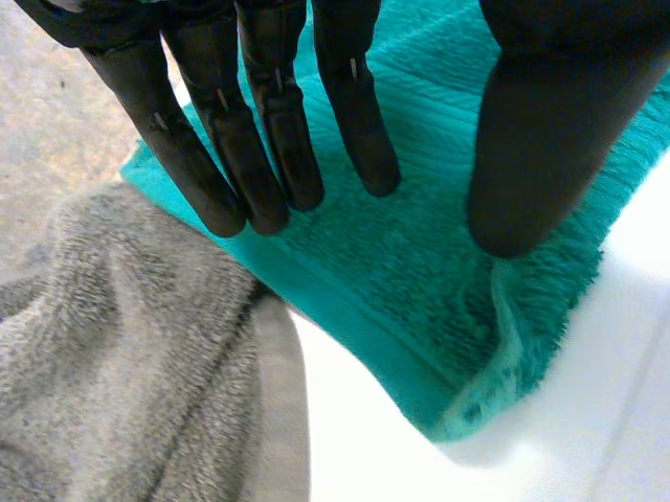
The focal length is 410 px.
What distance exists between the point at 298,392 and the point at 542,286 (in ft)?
0.294

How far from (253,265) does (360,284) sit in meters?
0.048

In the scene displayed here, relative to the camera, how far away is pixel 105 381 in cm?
16.6

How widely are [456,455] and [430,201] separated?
0.079 m

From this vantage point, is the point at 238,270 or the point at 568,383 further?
the point at 238,270

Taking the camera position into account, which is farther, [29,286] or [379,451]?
[29,286]

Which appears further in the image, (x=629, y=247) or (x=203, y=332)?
(x=203, y=332)

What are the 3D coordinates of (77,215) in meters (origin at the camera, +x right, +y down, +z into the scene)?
(-0.107, -0.016, 0.169)

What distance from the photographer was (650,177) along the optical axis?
0.112m

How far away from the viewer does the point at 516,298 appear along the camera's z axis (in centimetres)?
11.1

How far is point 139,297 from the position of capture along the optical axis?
15.2cm

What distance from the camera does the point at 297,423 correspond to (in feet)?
0.473

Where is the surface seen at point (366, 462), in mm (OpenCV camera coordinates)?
(10, 65, 126)

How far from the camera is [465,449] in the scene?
0.113 m

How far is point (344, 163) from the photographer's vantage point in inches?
6.36

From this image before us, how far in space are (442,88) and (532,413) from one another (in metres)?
0.116

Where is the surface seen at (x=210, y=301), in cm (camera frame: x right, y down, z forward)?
(-4.7, 1.8, 15.6)

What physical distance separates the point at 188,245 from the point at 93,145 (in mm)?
382

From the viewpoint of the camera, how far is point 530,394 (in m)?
0.108

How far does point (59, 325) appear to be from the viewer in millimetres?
152

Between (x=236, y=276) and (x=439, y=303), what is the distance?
0.082 meters
